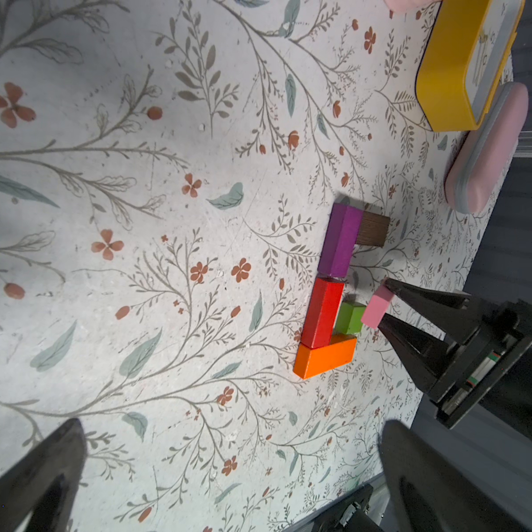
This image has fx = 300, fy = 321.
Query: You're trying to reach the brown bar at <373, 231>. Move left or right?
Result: Right.
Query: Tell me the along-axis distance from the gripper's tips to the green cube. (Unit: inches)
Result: 7.3 in.
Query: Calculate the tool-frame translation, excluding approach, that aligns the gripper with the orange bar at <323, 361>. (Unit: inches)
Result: Right 3.4 in, down 4.7 in.
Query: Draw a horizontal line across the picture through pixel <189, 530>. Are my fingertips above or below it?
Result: Above.
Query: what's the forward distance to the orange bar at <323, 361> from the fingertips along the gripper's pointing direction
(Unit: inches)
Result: 6.1 in.
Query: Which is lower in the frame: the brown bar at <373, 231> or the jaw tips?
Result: The jaw tips.
